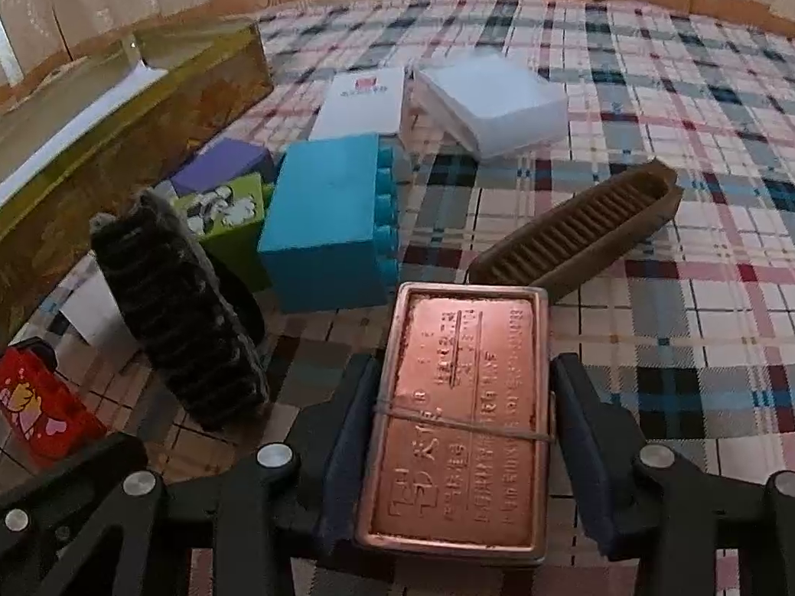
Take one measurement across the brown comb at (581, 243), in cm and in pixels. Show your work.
Physical span ≈ 2.8 cm
Edge pixels: (558, 206), (599, 272)
Apparent span = √((599 - 558)² + (272 - 206)²) = 78 px
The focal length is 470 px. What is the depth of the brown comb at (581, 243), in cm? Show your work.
Depth = focal length · physical span / apparent span = 470 · 2.8 / 78 = 16.9 cm
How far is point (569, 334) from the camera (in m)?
0.147
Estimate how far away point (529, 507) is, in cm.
9.0
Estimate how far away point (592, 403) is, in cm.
9.4
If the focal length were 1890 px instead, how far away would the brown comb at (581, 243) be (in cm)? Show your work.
Depth = focal length · physical span / apparent span = 1890 · 2.8 / 78 = 67.8 cm
